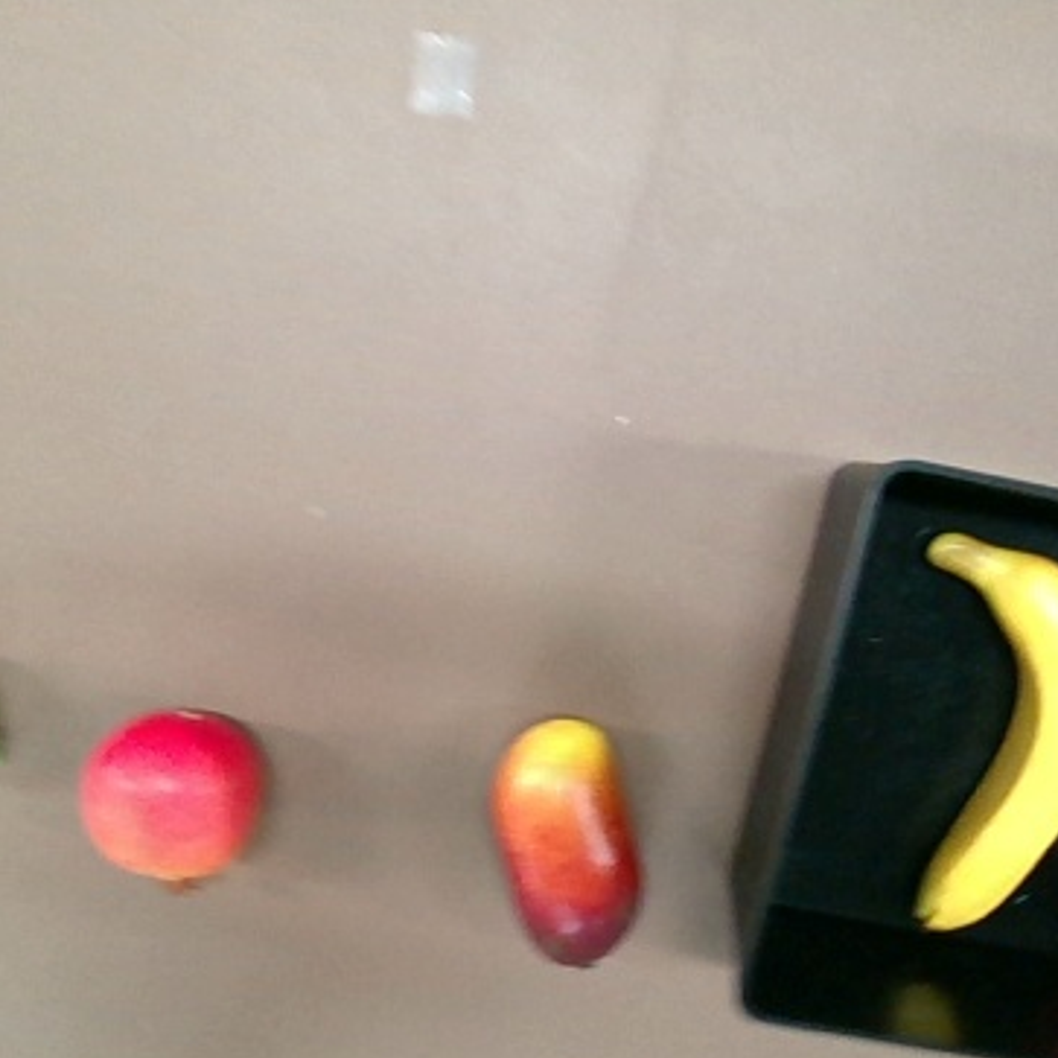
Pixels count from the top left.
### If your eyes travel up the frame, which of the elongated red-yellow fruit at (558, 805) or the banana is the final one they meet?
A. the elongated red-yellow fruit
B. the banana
B.

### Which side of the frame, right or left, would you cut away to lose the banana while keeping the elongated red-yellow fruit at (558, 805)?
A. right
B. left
A.

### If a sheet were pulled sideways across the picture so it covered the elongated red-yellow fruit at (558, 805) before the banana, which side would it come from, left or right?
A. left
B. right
A.

